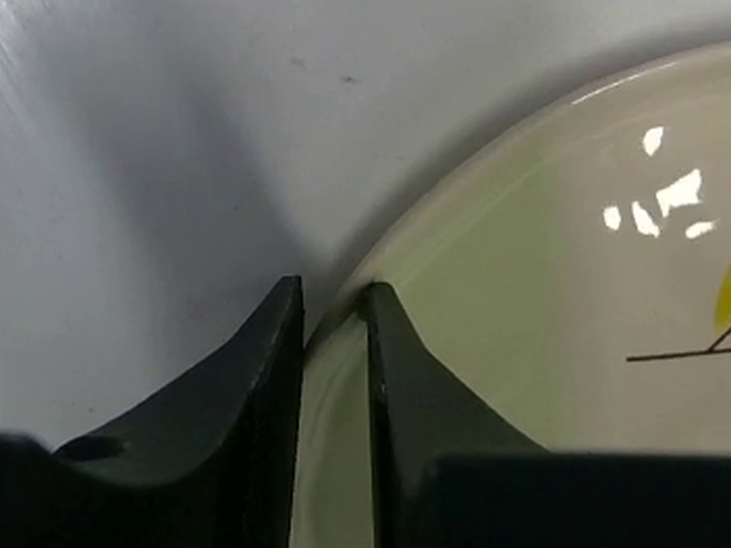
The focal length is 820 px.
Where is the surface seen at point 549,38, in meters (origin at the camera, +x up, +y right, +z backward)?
(0.042, 0.033, -0.142)

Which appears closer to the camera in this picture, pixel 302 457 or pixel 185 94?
pixel 185 94

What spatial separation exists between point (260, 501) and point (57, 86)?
7.5cm

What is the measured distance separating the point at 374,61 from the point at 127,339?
66mm

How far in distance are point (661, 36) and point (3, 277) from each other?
4.92 inches

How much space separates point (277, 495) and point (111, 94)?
6.8 centimetres

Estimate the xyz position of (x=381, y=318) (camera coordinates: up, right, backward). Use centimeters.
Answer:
(-0.6, 0.2, -12.3)

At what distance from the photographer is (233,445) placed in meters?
0.08

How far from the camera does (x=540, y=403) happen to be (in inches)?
6.53

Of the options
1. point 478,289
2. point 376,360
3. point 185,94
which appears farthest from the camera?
point 478,289

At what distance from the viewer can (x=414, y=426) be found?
84 millimetres

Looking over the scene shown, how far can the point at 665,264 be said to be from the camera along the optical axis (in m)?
0.16

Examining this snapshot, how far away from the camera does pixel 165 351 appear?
15.0 centimetres

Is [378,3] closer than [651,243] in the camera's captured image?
Yes

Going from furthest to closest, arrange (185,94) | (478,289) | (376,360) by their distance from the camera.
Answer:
(478,289) > (185,94) > (376,360)

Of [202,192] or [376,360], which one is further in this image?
[202,192]

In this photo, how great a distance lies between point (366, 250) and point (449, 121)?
0.03m

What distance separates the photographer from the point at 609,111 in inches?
5.61

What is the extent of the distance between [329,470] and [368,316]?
0.04 metres

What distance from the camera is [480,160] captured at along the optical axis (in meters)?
0.14

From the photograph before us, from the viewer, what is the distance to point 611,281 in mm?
158

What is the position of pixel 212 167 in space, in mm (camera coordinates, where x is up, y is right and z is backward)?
(18, -26, -138)

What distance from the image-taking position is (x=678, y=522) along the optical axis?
3.3 cm
